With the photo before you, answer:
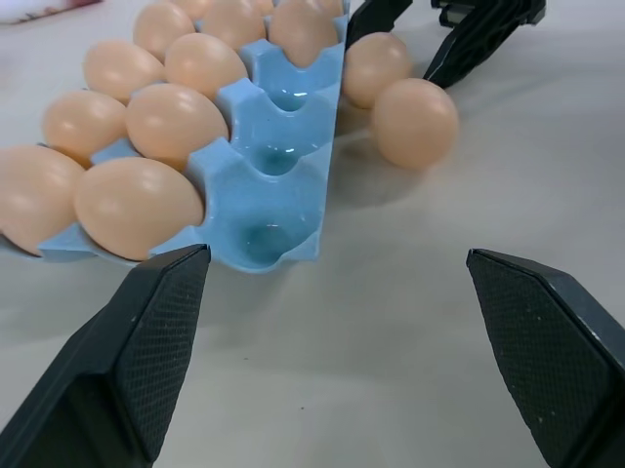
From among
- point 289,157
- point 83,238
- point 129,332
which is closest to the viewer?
point 129,332

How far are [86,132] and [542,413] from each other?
0.611 ft

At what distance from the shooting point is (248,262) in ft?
0.461

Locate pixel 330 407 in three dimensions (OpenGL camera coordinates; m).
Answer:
(0.006, -0.054, -0.120)

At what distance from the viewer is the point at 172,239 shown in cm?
13.7

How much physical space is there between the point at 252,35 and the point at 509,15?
139mm

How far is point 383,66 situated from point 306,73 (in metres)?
0.046

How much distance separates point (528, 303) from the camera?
75mm

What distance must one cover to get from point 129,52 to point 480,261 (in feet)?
0.663

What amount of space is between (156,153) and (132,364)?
12.0cm

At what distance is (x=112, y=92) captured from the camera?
0.198m

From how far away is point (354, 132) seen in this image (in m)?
0.221

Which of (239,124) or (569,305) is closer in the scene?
(569,305)

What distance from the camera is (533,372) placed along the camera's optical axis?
2.88 inches

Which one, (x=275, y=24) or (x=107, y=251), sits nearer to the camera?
(x=107, y=251)

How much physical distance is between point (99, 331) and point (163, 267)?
0.058 feet

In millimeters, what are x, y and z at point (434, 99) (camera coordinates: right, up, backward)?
(53, 59, -167)

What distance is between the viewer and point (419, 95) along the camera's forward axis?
167 millimetres

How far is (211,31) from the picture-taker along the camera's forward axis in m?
0.224

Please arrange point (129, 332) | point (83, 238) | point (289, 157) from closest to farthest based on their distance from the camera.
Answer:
1. point (129, 332)
2. point (83, 238)
3. point (289, 157)

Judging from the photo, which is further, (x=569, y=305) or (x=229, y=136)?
(x=229, y=136)

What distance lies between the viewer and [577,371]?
0.204ft

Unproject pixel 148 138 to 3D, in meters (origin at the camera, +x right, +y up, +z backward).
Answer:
(-0.068, 0.040, -0.159)
